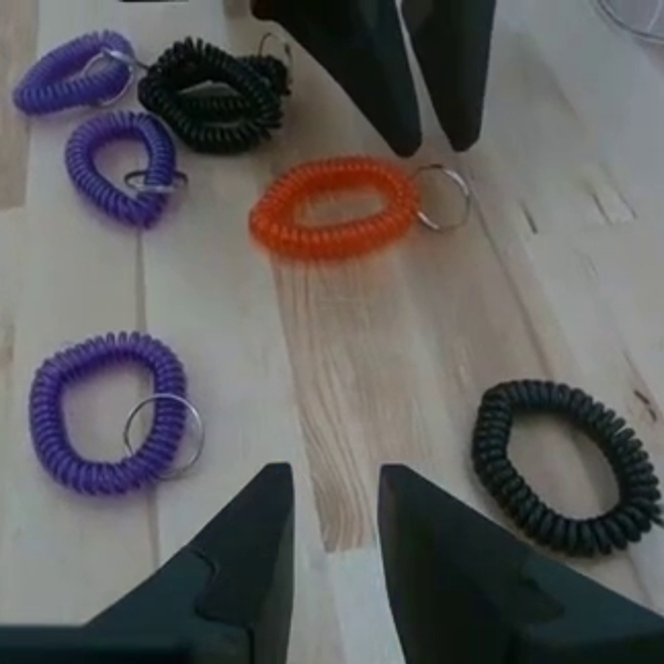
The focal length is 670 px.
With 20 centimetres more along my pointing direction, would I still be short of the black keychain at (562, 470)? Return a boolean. False
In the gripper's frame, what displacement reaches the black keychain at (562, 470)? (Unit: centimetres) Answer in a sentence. Using the gripper's own axes, the move from the fingertips to the black keychain at (562, 470) is 6.9 centimetres right, 3.6 centimetres down and 6.9 centimetres forward.
